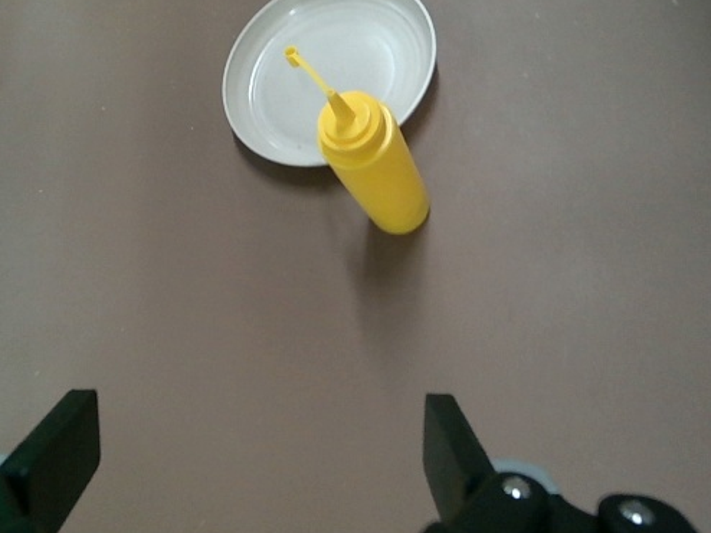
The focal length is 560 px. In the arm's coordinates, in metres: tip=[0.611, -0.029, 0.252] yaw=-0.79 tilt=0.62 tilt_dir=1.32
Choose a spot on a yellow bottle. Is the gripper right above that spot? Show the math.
Yellow bottle: at (361, 143)
Where the gripper would land: (413, 423)
Gap right in the image ~ 0.011 m (as if seen from straight overhead; perspective puts the point's pixel left of the landing spot)
Gap up in the image ~ 0.141 m
Image right, in the arm's axes = (cos(yaw), sin(yaw)) = (cos(-0.79), sin(-0.79)) = (0.704, -0.710)
Image up, in the arm's axes = (-sin(yaw), cos(yaw)) = (0.710, 0.704)
Move = gap right * image right + gap up * image up = 0.011 * (0.704, -0.710) + 0.141 * (0.710, 0.704) = (0.108, 0.091) m
Target = tip + move = (0.611, -0.029) + (0.108, 0.091) = (0.719, 0.062) m
Length of the move = sqrt(0.108**2 + 0.091**2) = 0.141 m
Lined up (within 0.02 m)? 0.141 >= 0.02, so no
